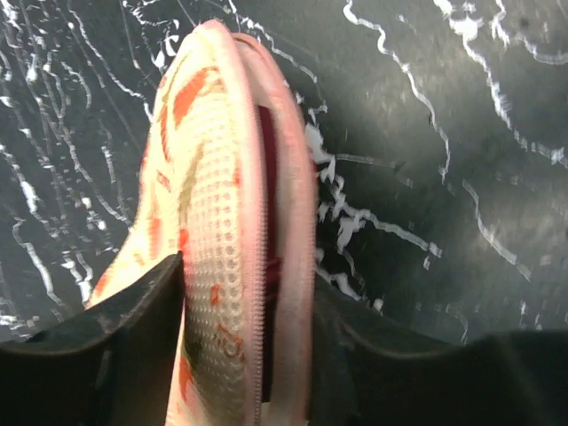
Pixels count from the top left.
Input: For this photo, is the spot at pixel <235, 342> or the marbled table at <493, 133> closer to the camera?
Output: spot at pixel <235, 342>
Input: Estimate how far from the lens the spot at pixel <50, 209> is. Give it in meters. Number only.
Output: 0.298
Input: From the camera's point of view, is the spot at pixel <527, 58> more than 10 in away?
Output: no
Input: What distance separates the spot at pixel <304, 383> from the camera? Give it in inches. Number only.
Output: 4.4
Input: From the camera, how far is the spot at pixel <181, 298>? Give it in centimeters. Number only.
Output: 13.4
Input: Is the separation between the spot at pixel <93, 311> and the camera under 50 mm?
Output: no
